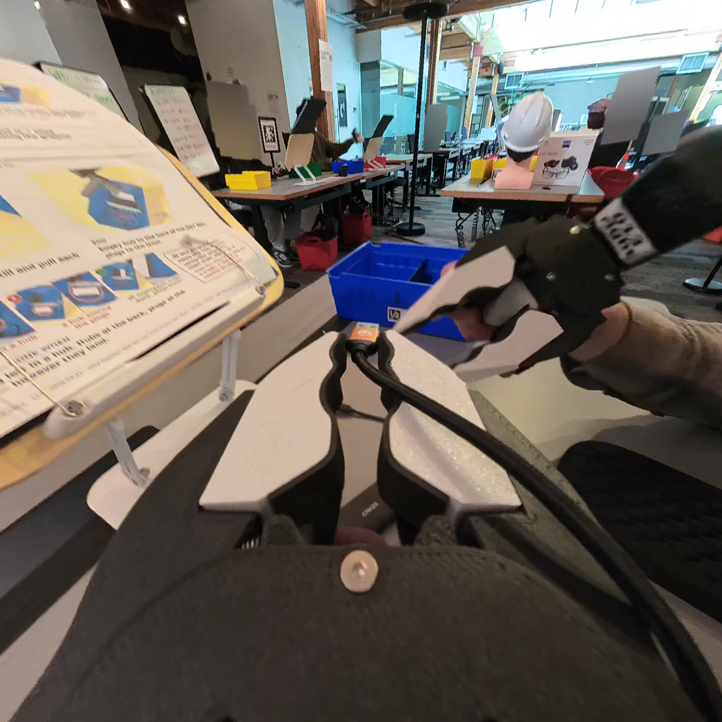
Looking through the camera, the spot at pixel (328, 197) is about 2601 millimeters away.
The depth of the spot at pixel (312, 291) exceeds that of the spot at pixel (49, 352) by 552 millimeters.
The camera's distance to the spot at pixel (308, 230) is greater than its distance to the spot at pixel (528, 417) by 2861 millimeters.
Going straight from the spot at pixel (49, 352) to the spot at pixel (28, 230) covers 105 millimeters.
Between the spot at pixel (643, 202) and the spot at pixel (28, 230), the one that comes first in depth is the spot at pixel (643, 202).
